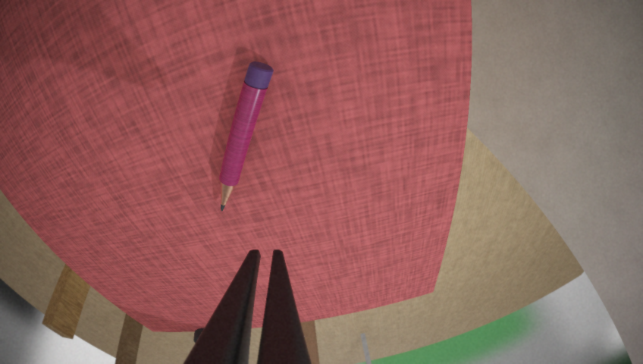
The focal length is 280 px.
- side shift to align with the marker at (243,126): Left: 2.2 cm
- side shift to align with pixel (228,169): Left: 4.0 cm
- side shift to align with pixel (96,185): Left: 18.8 cm
- side shift to align with pixel (125,55): Left: 10.7 cm
- the marker at (243,126) offset from the gripper tips along pointing direction: 7.5 cm
